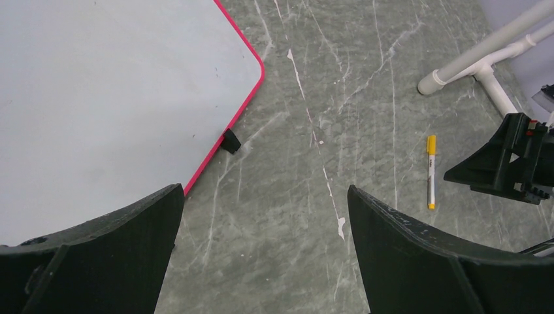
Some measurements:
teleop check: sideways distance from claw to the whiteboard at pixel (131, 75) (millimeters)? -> Left: 147 mm.
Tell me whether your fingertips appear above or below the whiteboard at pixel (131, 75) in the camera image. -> Below.
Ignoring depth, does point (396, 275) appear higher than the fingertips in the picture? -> No.
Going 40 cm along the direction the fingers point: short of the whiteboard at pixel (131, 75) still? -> No.
